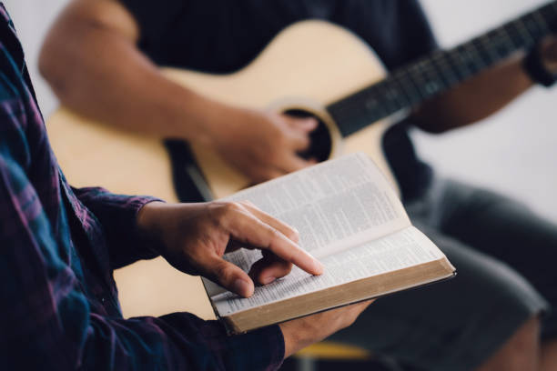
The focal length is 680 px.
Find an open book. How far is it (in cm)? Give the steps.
Position in the image: (338, 240)
Endpoints: (208, 295), (405, 215)
Apparent size = sqrt((405 - 208)^2 + (295 - 215)^2) = 213 px
True size ≈ 19.1 cm
Distance from the camera = focal length * true size / apparent size = 680 * 19.1 / 213 = 61.0 cm
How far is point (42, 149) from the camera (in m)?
0.513
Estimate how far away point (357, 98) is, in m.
1.000
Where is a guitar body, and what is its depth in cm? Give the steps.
Position in the image: (260, 86)
Endpoints: (116, 275), (359, 40)
Apparent size = sqrt((359 - 116)^2 + (275 - 40)^2) = 338 px
True size ≈ 46.0 cm
Distance from the camera = focal length * true size / apparent size = 680 * 46.0 / 338 = 92.5 cm
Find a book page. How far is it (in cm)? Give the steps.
Position in the image: (334, 268)
Endpoints: (212, 299), (434, 245)
Apparent size = sqrt((434 - 212)^2 + (299 - 245)^2) = 228 px
True size ≈ 19.1 cm
Distance from the camera = focal length * true size / apparent size = 680 * 19.1 / 228 = 57.0 cm
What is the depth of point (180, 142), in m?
0.912
